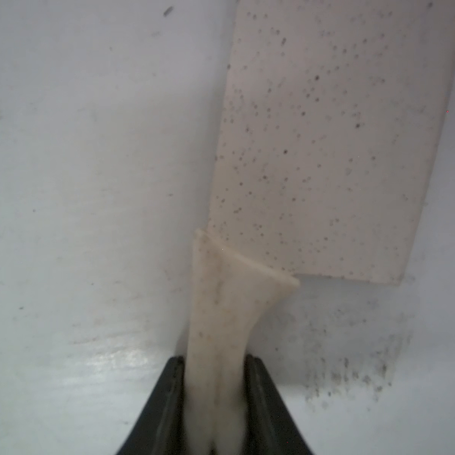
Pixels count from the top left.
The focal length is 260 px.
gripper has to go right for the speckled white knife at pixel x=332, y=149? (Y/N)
Y.
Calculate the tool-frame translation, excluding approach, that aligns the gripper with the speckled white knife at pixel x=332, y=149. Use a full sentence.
Aligning the claw with the speckled white knife at pixel x=332, y=149 in the gripper's own frame takes 3.8 cm to the right and 7.3 cm up.
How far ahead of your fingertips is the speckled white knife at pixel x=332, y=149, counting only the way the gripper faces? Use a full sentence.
In the pointing direction, the distance still to close between the jaws and the speckled white knife at pixel x=332, y=149 is 1.7 cm.
